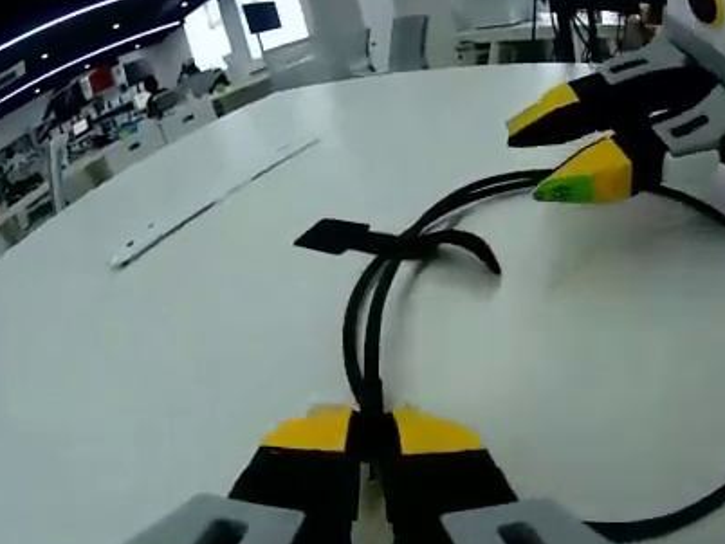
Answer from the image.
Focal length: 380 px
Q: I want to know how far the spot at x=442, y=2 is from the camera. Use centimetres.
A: 366.9 cm
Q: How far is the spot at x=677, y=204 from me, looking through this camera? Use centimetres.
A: 17.7 cm
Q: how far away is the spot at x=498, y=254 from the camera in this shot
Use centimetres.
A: 19.3 cm
